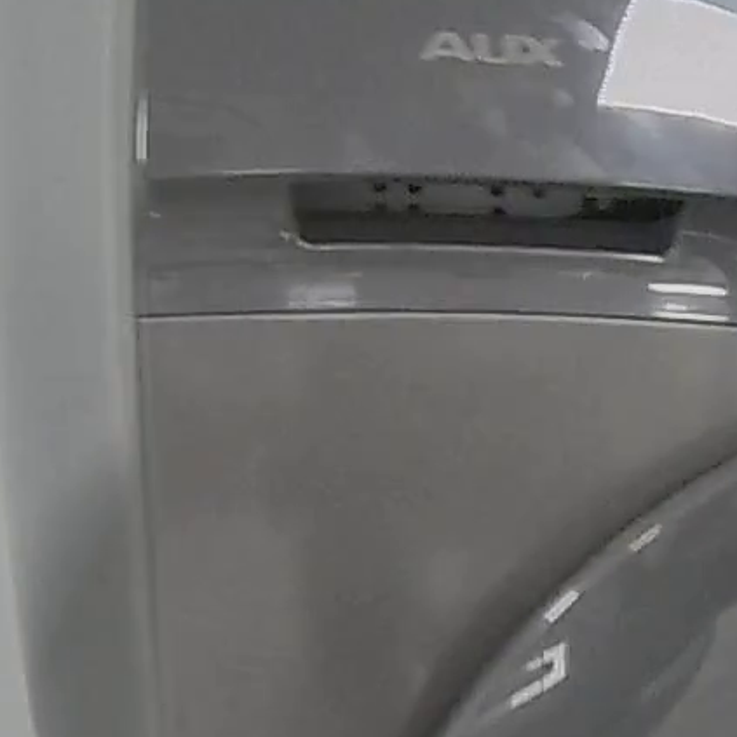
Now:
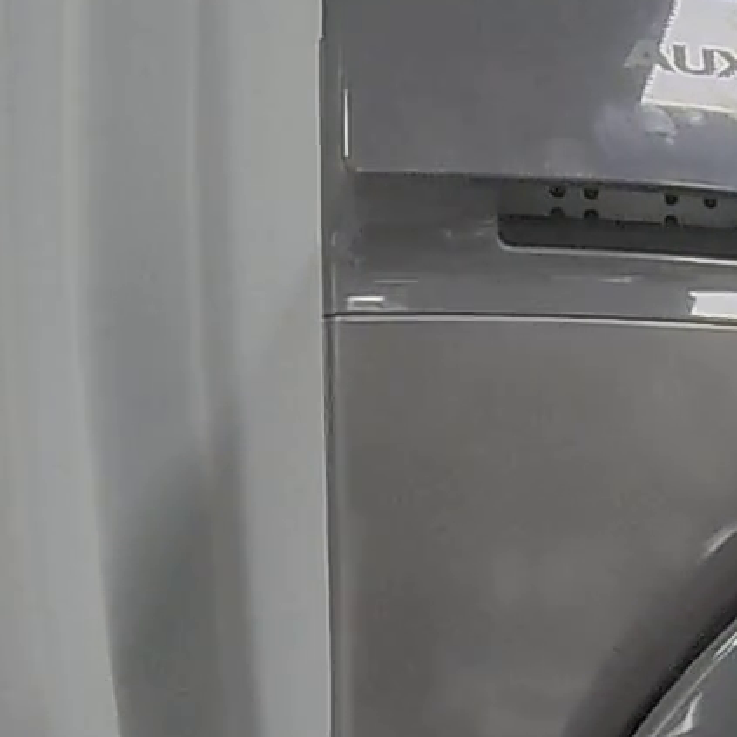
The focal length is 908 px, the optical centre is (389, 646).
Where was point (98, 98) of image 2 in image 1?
[10, 105]
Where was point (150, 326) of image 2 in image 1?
[63, 329]
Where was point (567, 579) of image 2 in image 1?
[385, 568]
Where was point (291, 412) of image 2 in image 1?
hidden
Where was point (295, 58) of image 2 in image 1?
hidden
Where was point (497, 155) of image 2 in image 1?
[299, 153]
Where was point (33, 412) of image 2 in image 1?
out of view
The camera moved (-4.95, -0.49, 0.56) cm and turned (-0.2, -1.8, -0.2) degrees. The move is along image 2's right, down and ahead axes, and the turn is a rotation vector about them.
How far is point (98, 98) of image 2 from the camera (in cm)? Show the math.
Same point in image 1: (10, 105)
Lens distortion: too large to triangulate
Depth ~ 59.2 cm
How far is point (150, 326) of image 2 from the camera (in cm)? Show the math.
Same point in image 1: (63, 329)
Lens distortion: too large to triangulate
Depth ~ 67.6 cm
